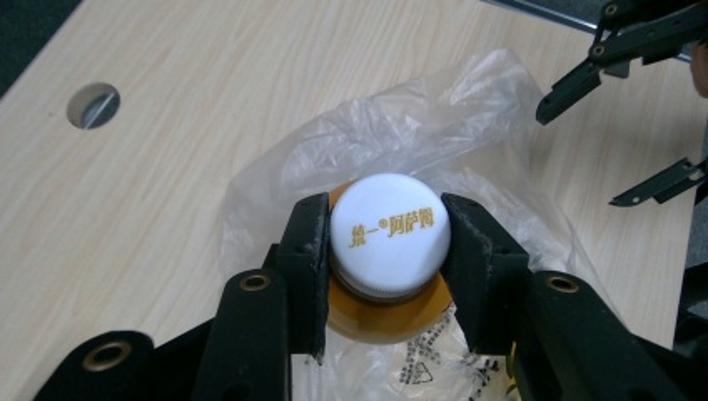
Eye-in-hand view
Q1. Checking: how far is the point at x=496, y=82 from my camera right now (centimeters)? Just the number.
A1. 26.3

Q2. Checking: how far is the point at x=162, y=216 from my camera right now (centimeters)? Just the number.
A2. 29.9

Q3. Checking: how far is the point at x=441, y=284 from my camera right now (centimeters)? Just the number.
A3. 10.6

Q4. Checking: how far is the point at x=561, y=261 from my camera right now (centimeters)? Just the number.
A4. 22.7

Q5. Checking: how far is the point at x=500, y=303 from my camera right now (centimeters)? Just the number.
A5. 7.6

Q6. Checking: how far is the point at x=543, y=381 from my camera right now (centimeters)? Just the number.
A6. 6.5

